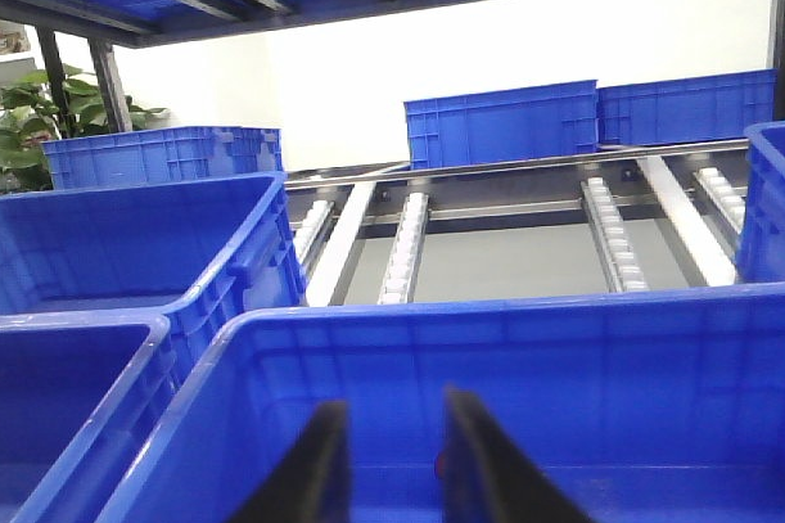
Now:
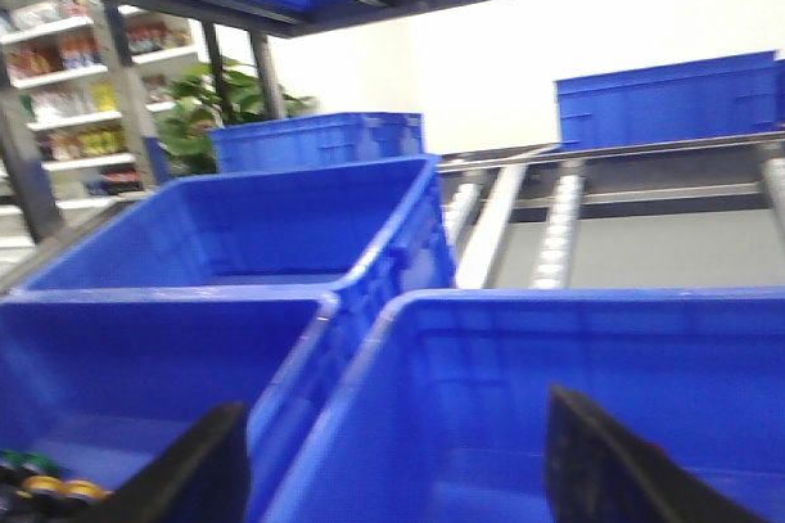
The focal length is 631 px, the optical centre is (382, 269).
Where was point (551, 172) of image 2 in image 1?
[400, 190]
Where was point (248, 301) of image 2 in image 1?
[68, 328]
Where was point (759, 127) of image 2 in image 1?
[581, 149]
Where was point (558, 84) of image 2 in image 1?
[407, 105]
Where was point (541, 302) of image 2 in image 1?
[374, 318]
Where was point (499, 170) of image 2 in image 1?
[352, 187]
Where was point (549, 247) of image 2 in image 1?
[396, 262]
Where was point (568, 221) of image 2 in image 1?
[414, 237]
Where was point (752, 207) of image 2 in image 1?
[574, 222]
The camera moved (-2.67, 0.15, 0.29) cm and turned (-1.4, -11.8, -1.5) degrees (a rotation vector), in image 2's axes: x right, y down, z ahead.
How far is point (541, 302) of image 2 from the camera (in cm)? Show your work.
Match in image 1: (374, 318)
Lens distortion: small
With the camera's turn undone = (374, 318) rotated by (1.4, 11.8, 1.5) degrees = (504, 305)
Shift in x = 504 - 541 = -37 px
Pixels from centre = 504 - 382 = 122 px
Depth = (focal length × move right - pixels from centre × move ahead) / shift = (631 × (-2.67) - 122 × 0.29) / (-37) = (-1684.77 - 35.38) / (-37) = -1720.15 / (-37) = 46.5 cm
